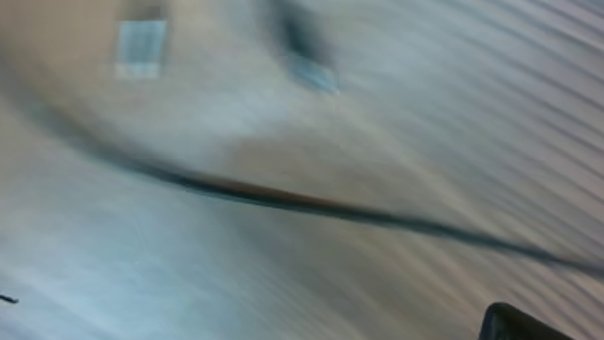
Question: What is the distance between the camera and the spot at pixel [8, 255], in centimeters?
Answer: 26.0

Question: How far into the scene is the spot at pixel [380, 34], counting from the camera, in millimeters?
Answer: 236

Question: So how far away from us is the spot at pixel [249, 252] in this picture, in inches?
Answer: 10.1

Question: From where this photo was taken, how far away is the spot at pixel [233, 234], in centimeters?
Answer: 25.5

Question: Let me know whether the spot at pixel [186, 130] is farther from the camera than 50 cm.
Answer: nope

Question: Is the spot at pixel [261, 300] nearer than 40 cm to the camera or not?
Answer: yep

